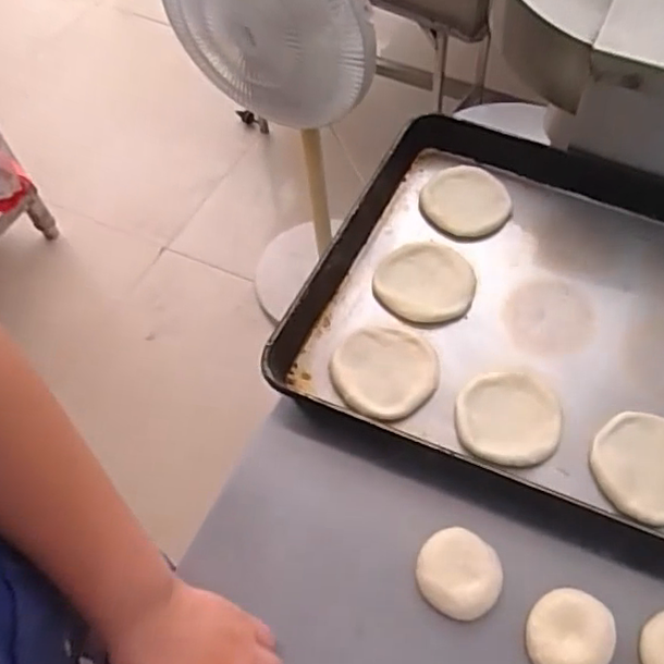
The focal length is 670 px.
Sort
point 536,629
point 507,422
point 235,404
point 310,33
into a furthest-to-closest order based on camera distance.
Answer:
1. point 235,404
2. point 310,33
3. point 507,422
4. point 536,629

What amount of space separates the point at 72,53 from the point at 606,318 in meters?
1.701

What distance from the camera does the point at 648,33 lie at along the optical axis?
27.64 inches

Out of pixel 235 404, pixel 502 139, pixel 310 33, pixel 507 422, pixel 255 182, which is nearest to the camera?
pixel 507 422

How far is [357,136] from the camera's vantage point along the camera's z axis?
206.2 cm

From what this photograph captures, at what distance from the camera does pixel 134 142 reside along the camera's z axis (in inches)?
74.26

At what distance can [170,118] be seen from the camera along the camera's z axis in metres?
1.940

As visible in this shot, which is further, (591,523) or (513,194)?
(513,194)

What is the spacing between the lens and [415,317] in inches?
26.91

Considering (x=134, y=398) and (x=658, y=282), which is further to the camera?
(x=134, y=398)

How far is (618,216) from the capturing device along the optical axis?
29.44 inches

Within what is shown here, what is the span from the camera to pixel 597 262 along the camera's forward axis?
2.357 feet

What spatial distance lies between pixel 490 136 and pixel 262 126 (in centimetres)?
125.5

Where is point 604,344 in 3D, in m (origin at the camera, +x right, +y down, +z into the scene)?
(0.280, 0.013, 0.650)

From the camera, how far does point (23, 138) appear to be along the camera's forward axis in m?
1.789

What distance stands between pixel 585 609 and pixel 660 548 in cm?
8.2

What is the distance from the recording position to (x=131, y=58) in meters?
1.918

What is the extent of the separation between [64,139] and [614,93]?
5.004ft

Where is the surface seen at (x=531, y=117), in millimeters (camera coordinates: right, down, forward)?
(371, -397, 1200)

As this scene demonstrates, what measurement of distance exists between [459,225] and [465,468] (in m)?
0.305

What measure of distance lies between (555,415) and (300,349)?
0.847 feet

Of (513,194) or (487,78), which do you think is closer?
(513,194)

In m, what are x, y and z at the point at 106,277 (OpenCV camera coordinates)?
(-0.530, -0.130, 1.708)
